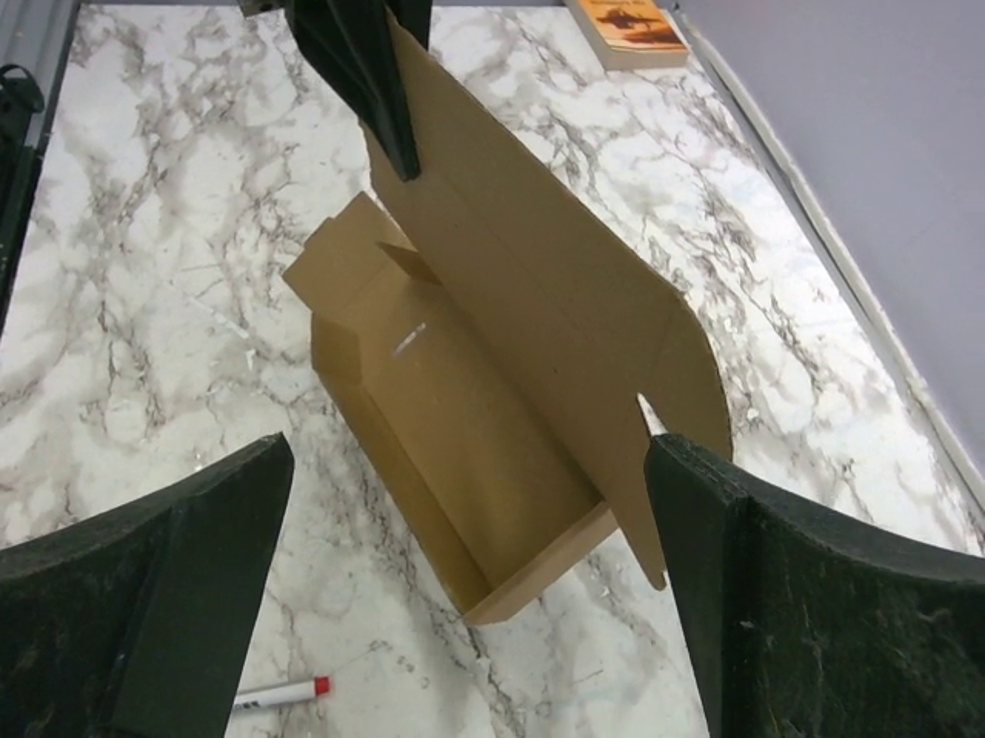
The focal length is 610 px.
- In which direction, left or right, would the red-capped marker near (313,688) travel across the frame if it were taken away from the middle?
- left
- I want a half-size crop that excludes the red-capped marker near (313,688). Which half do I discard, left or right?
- left
